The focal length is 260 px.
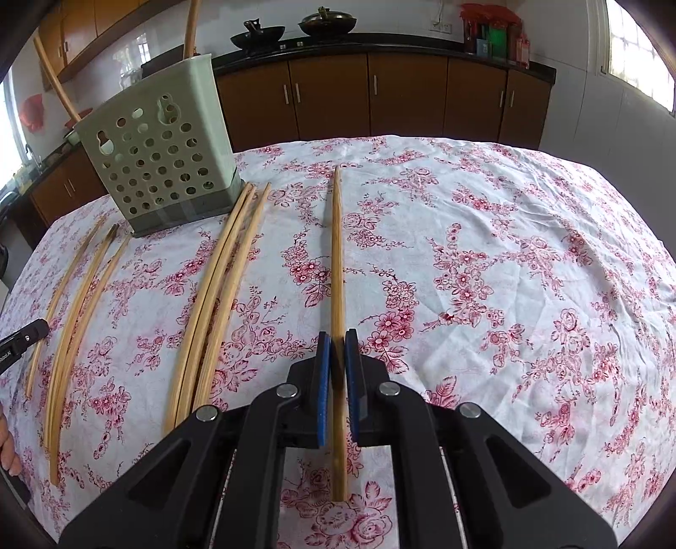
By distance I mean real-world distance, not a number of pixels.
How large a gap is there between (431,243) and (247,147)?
1391 mm

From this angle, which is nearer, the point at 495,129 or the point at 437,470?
the point at 437,470

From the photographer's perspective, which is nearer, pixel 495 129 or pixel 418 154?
pixel 418 154

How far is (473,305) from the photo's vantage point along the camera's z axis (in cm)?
14.0

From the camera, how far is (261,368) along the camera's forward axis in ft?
0.41

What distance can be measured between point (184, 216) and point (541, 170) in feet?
1.46

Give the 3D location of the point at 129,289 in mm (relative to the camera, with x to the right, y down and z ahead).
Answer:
(-174, 13, 167)

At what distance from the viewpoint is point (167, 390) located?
4.54 inches

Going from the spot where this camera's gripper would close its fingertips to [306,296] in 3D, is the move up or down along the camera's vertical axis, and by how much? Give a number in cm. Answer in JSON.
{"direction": "up", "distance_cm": 2.4}

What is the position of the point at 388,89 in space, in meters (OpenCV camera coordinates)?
(0.253, -0.924, 1.048)

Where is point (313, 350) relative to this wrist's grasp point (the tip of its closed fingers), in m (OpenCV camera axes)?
(-0.014, 0.003, 0.002)

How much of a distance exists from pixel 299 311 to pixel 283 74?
4.285 ft

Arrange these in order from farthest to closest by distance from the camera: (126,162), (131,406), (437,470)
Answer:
(126,162), (131,406), (437,470)

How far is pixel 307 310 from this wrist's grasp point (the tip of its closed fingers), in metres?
0.03

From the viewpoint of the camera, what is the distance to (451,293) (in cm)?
14.7

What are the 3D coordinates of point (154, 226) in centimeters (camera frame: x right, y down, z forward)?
(-18.4, -4.9, 21.3)

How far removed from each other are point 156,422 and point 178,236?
163mm

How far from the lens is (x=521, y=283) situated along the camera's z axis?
0.15 m

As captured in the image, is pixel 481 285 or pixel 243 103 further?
pixel 243 103

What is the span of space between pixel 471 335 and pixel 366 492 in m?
0.10

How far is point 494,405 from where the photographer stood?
100 millimetres

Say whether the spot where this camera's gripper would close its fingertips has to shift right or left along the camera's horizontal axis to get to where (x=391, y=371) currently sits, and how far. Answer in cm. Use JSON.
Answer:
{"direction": "right", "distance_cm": 2.5}

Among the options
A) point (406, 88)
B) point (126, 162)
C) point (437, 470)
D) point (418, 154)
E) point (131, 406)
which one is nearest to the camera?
point (437, 470)

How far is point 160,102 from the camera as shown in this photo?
0.13 m

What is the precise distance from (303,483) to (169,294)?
15.0 centimetres

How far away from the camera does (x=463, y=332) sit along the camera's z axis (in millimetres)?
129

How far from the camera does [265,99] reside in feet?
3.47
